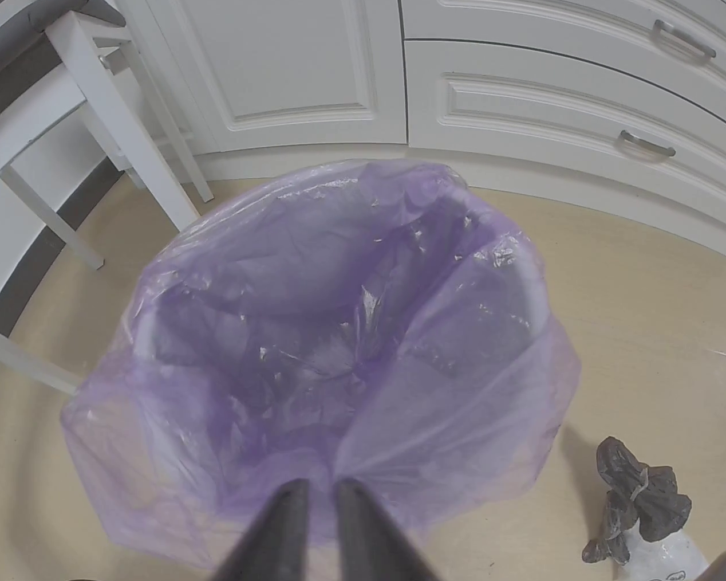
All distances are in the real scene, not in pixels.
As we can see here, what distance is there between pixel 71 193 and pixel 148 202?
335mm

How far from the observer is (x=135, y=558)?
0.730 ft

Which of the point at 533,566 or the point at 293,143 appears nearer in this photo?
the point at 533,566

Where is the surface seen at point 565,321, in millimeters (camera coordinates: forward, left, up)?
(389, -291, -36)

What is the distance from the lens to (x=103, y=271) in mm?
550

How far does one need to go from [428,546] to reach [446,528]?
2.8cm

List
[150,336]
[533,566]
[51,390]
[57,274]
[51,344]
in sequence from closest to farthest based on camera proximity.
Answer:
[150,336]
[533,566]
[51,390]
[51,344]
[57,274]

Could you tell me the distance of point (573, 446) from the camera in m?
0.293

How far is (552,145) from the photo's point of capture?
0.434 m

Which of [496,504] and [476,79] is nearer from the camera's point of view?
[496,504]

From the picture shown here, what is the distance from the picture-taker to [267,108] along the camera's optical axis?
0.492 meters

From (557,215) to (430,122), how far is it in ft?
0.923

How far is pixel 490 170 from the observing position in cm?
51.7

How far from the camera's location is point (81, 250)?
506 millimetres

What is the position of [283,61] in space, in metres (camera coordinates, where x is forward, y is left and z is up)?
(0.415, 0.115, 0.378)

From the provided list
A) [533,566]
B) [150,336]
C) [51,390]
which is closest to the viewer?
[150,336]

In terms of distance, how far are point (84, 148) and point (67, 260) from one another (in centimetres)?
39.4

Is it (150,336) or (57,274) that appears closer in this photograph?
(150,336)

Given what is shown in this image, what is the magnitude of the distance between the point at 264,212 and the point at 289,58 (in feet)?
1.298

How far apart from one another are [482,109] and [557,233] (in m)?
0.240

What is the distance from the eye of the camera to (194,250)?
0.552ft

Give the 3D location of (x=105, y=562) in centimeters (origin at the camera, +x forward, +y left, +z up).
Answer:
(21.0, 35.2, -37.9)

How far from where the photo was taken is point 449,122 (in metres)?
0.457
